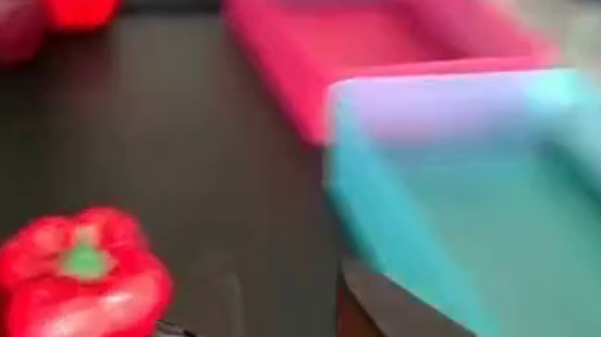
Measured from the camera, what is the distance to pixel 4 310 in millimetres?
237

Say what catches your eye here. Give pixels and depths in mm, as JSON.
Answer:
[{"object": "pepper", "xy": [80, 285], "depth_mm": 240}]

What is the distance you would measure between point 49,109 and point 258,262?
0.207 meters

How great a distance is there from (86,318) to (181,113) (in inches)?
9.89

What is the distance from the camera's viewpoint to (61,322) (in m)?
0.229

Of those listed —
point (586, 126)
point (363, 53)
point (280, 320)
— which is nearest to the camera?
point (280, 320)

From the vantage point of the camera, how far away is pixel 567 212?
0.428m

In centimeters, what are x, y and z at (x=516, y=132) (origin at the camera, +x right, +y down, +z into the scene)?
(15.5, -2.5, 47.1)

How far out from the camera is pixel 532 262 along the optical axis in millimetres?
385

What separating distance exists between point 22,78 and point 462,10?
0.366 metres

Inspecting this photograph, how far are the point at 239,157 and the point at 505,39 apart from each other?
23.6 centimetres

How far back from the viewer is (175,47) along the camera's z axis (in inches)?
21.55

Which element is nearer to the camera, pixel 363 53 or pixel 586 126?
pixel 586 126

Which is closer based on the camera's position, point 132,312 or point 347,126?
point 132,312

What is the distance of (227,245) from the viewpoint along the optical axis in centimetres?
36.2

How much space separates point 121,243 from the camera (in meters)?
0.262

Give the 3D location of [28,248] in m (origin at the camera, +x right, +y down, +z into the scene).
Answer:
(-0.113, 0.033, 0.251)

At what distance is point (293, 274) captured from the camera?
351 millimetres
